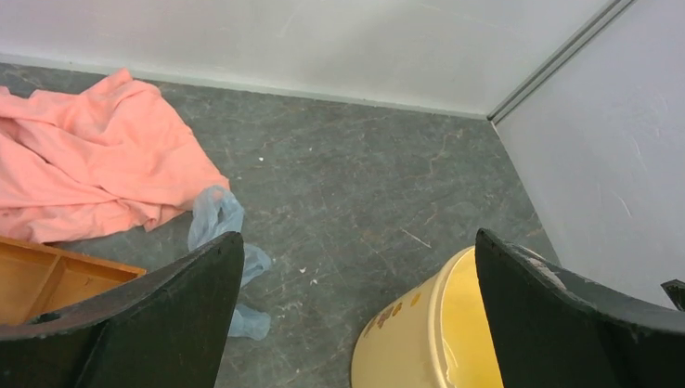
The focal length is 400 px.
Say the depth of the surface at x=520, y=361. [millimeters] Format: JSON -> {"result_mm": 104}
How far is the surface at x=239, y=155 to the surface at x=406, y=179, in millimeters? Format: JSON -> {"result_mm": 325}
Estimate the real-world distance between the surface at x=520, y=361 and the surface at x=525, y=50. [millimeters] Format: JSON -> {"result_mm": 919}
camera to the surface at x=239, y=155 longer than camera to the surface at x=621, y=371? Format: JSON -> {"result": true}
What's the depth of the surface at x=525, y=50 in this frame, in millimeters? Format: JSON -> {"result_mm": 866}
depth from camera for the surface at x=294, y=44
[millimeters] Format: JSON -> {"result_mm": 710}
